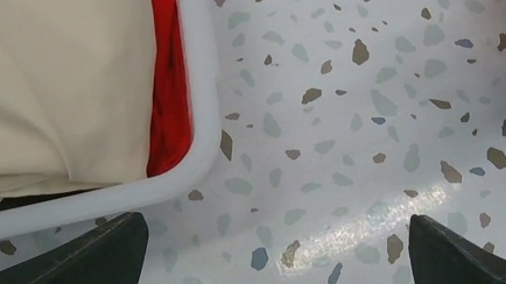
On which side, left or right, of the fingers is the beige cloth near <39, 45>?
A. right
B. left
B
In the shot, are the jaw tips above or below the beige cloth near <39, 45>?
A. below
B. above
A
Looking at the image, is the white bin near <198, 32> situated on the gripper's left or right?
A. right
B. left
B
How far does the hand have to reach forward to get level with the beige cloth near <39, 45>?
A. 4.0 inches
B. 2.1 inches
A
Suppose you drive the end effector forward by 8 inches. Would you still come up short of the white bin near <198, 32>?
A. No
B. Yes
A
